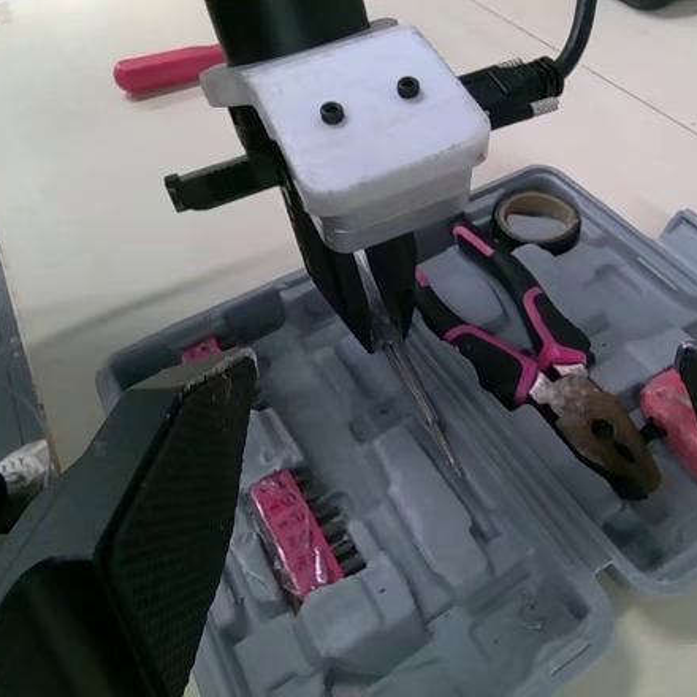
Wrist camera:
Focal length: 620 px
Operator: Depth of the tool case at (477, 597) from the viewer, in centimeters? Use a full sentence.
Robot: The depth of the tool case at (477, 597) is 20.4 centimeters.
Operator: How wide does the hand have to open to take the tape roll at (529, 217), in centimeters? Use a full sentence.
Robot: The tape roll at (529, 217) has a width of 4.4 centimeters.
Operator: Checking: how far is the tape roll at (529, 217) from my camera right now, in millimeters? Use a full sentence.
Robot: The z-distance from the camera to the tape roll at (529, 217) is 320 millimeters.
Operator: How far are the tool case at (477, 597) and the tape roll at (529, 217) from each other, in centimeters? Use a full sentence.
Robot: The tool case at (477, 597) and the tape roll at (529, 217) sit about 19.0 centimeters from each other.
